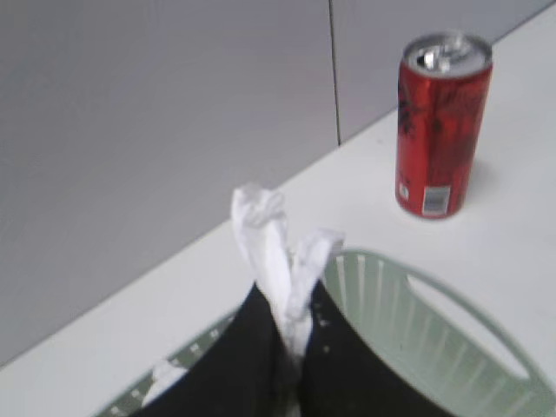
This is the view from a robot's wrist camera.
<question>Can you tell how far the surface at column 434, row 232 is from the camera in cm? Round it. Just the number.</question>
<answer>32</answer>
<question>How far is the surface at column 495, row 205 from me, looking through this camera in cm? Round it. Just the number.</question>
<answer>33</answer>
<question>From this vantage point, how far off is the surface at column 21, row 39 in cm? Round it. Just the number.</question>
<answer>22</answer>
<question>What is the distance between the camera and the surface at column 532, row 114 in cm? Round it. Just the number.</question>
<answer>39</answer>
<question>how far away is the surface at column 329, row 367 from the camera in this shot
(in cm) Round it. Just the number.</question>
<answer>8</answer>
